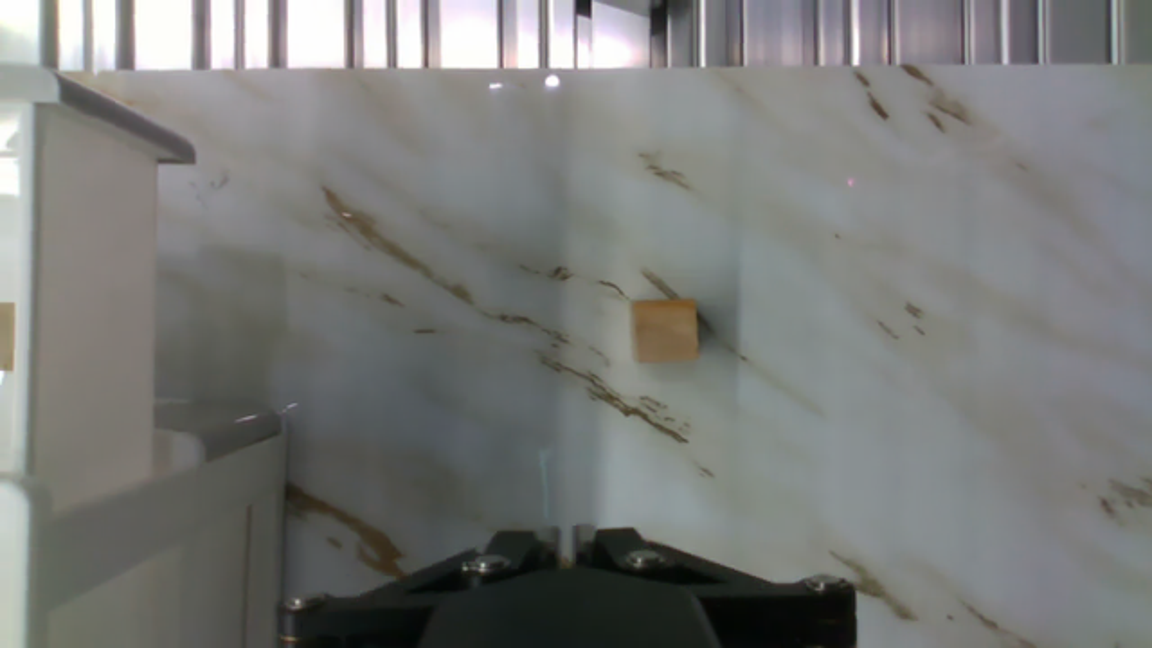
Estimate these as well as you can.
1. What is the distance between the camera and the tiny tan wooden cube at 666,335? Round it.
Around 16 inches.
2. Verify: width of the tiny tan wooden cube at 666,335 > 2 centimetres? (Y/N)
Y
